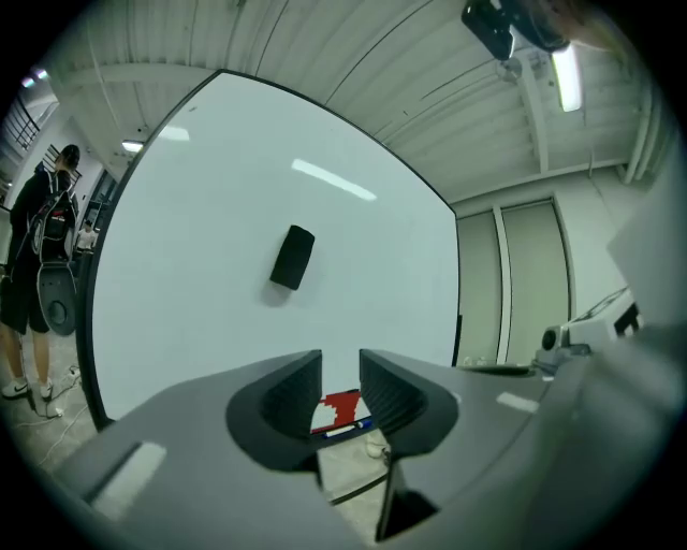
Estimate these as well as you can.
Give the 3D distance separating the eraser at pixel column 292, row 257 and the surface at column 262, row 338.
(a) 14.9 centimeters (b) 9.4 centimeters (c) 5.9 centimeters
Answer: (a) 14.9 centimeters
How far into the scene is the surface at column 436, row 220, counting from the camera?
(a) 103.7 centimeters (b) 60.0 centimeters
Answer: (b) 60.0 centimeters
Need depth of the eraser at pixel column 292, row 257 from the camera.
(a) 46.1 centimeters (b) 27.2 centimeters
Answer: (b) 27.2 centimeters
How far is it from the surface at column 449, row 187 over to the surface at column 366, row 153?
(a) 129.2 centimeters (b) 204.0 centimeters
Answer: (b) 204.0 centimeters
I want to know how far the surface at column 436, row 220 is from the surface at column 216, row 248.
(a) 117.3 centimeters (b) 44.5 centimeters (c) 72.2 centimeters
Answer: (c) 72.2 centimeters
